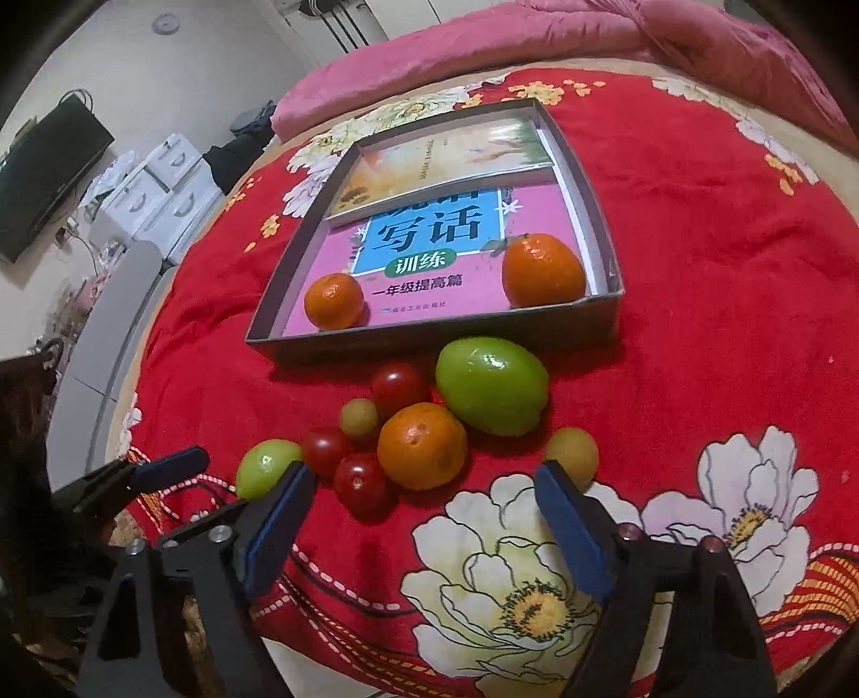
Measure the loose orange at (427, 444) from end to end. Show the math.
Actual span ~ 4.2 cm
Opposite edges: (381, 471), (462, 425)
Span in the image = sqrt((462 - 381)**2 + (471 - 425)**2) = 93 px
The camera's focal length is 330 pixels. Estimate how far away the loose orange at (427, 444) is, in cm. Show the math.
Depth = focal length * actual span / span in the image = 330 * 4.2 / 93 = 14.9 cm
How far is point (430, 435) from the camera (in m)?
0.137
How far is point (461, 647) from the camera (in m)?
0.112
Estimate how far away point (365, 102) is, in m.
0.532
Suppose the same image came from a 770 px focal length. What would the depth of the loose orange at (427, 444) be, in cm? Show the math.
Depth = focal length * actual span / span in the image = 770 * 4.2 / 93 = 34.8 cm
